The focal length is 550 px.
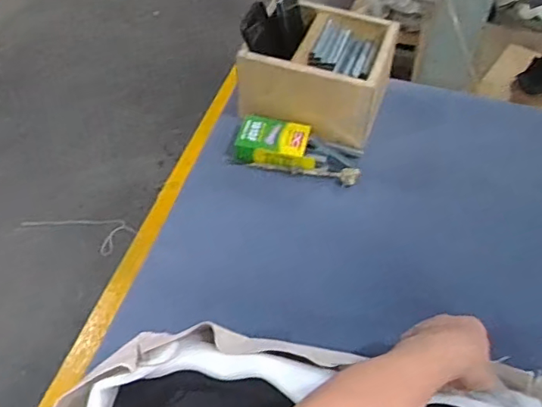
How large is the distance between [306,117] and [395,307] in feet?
1.072

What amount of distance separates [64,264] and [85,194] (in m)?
0.257

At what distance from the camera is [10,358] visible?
59.56 inches

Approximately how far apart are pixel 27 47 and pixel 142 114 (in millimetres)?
715

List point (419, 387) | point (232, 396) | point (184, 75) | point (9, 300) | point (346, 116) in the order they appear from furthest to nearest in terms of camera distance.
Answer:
1. point (184, 75)
2. point (9, 300)
3. point (346, 116)
4. point (232, 396)
5. point (419, 387)

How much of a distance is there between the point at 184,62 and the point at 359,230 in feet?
4.865

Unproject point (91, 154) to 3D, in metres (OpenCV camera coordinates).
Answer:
(-0.632, -0.173, 1.953)

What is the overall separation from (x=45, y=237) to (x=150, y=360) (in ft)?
4.206

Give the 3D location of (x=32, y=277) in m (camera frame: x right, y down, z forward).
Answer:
(-0.710, 0.221, 1.653)

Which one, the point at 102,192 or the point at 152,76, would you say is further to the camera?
the point at 152,76

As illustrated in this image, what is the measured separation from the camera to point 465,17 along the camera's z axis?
1.511 meters

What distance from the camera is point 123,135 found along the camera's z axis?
2.034 m

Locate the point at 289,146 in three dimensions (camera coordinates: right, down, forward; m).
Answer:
(0.029, -0.089, 0.869)

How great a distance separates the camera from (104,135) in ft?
6.635

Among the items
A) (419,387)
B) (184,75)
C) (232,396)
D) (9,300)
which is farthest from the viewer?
(184,75)

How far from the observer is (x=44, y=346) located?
5.018ft

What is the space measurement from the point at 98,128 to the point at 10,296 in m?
0.713

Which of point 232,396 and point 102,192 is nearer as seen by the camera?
point 232,396

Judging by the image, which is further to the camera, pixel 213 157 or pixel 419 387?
pixel 213 157

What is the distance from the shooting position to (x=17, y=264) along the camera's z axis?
1678mm

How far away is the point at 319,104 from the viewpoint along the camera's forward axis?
850mm

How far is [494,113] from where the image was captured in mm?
912

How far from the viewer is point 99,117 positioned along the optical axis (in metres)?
2.074
